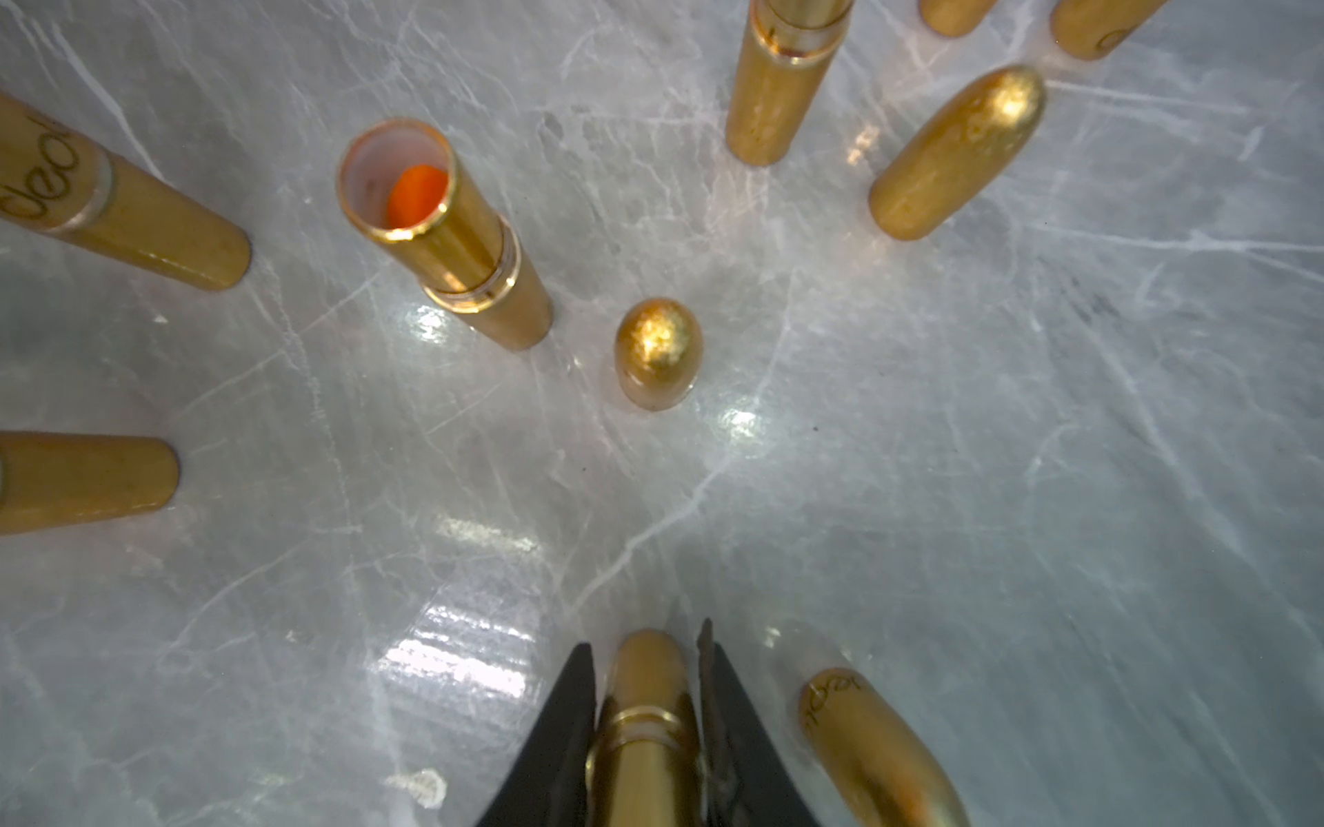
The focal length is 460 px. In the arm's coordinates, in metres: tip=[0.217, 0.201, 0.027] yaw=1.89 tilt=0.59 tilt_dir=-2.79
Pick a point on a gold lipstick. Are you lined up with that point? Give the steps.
Gold lipstick: at (649, 687)
Spot straight below the gripper: (650, 668)
Gap right in the picture: about 0.000 m
Gap up in the picture: about 0.001 m
Picture right, in the arm's axes = (cos(yaw), sin(yaw)) = (cos(1.89), sin(1.89)) = (-0.314, 0.949)
Picture up, in the arm's axes = (-sin(yaw), cos(yaw)) = (-0.949, -0.314)
Move = gap right * picture right + gap up * picture up = 0.000 * (-0.314, 0.949) + 0.001 * (-0.949, -0.314) = (-0.001, 0.000) m
New position = tip + move = (0.217, 0.201) + (-0.001, 0.000) = (0.216, 0.201) m
Distance to move = sqrt((-0.001)^2 + 0.000^2) = 0.001 m
Lined up (within 0.02 m)? 0.001 < 0.02, so yes
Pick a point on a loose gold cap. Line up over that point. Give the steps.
Loose gold cap: at (874, 746)
Spot straight below the gripper: (650, 668)
Gap right in the picture: about 0.043 m
Gap up in the picture: about -0.010 m
Picture right, in the arm's axes = (cos(yaw), sin(yaw)) = (cos(1.89), sin(1.89)) = (-0.314, 0.949)
Picture up, in the arm's axes = (-sin(yaw), cos(yaw)) = (-0.949, -0.314)
Move = gap right * picture right + gap up * picture up = 0.043 * (-0.314, 0.949) + (-0.010) * (-0.949, -0.314) = (-0.004, 0.044) m
New position = tip + move = (0.217, 0.201) + (-0.004, 0.044) = (0.213, 0.245) m
Distance to move = sqrt((-0.004)^2 + 0.044^2) = 0.044 m
Lined up already (within 0.02 m)? 0.044 >= 0.02, so no
